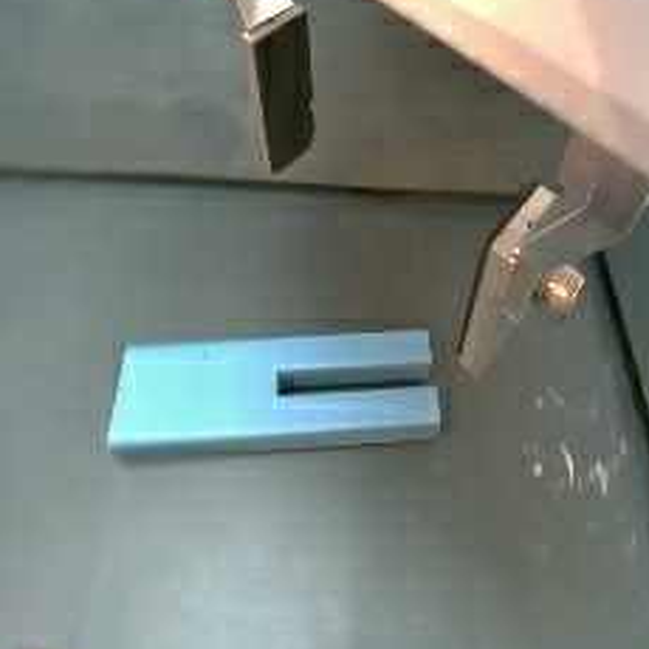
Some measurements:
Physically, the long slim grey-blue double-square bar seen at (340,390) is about 15 cm in length.
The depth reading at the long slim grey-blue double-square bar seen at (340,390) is 22 cm.
